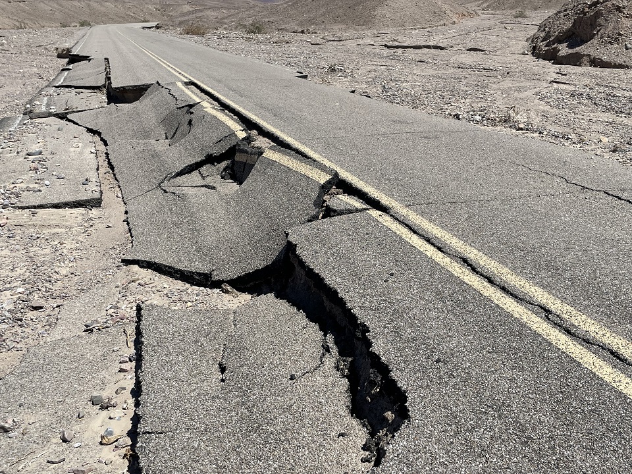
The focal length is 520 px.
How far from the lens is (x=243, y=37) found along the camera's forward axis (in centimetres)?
3222

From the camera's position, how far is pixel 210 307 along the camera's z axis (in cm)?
362

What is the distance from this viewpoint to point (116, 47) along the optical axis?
83.2ft

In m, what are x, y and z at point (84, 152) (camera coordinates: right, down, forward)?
(-3.26, -1.19, 7.28)

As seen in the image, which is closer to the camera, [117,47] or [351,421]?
[351,421]

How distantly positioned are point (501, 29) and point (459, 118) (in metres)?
22.7

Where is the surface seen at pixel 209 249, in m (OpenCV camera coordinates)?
(-0.88, 0.10, 4.26)

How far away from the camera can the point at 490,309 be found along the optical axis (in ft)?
9.46

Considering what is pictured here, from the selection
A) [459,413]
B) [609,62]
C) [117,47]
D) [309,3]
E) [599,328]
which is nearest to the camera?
[459,413]

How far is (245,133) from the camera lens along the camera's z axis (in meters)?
6.58

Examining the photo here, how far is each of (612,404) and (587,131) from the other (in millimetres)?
6259

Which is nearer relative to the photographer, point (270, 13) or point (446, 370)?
point (446, 370)

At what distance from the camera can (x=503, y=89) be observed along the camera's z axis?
11.4 metres

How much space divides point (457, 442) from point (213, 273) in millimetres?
2365

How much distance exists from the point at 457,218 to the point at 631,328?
62.3 inches

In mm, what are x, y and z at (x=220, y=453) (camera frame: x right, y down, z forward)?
(-417, 951, 2262)

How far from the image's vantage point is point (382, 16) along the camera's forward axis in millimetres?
34625

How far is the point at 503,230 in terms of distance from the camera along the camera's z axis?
3846mm

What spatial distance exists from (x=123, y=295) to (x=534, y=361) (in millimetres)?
2876

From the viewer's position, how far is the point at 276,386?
2.59 metres

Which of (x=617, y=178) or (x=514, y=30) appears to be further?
(x=514, y=30)

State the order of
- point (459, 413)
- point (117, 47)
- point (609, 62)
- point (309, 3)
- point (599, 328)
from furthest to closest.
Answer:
1. point (309, 3)
2. point (117, 47)
3. point (609, 62)
4. point (599, 328)
5. point (459, 413)

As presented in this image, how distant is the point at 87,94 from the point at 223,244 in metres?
9.08
